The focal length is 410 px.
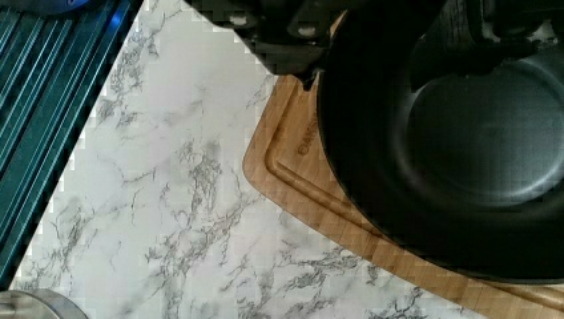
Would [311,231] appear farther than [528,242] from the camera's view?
Yes

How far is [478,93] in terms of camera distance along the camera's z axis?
0.247 meters

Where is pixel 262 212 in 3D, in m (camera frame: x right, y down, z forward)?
(-0.018, 0.041, 0.295)

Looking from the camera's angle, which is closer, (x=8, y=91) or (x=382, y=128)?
(x=382, y=128)

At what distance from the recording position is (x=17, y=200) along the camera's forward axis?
0.387m

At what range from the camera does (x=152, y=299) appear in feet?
1.016

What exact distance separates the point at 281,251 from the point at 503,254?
139mm

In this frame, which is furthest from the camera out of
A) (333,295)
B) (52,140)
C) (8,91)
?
(8,91)

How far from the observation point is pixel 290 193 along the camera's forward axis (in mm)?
270

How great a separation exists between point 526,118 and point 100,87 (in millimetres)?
352

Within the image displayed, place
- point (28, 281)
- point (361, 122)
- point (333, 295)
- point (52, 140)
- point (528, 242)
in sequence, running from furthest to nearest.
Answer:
1. point (52, 140)
2. point (28, 281)
3. point (333, 295)
4. point (361, 122)
5. point (528, 242)

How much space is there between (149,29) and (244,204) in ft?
0.648

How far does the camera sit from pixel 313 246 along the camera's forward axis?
0.275 metres

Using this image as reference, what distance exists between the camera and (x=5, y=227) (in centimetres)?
38.3

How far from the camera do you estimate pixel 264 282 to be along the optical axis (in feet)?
0.924

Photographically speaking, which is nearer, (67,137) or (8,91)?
(67,137)

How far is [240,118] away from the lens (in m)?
0.322

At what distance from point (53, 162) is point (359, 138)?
299mm

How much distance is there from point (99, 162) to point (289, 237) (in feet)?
0.627

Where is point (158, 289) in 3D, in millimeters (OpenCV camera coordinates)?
(-97, 101, 310)

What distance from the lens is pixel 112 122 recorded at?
36.9 cm

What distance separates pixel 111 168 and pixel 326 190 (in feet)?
0.658

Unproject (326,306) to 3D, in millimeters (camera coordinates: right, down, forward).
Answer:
(24, 97, 263)
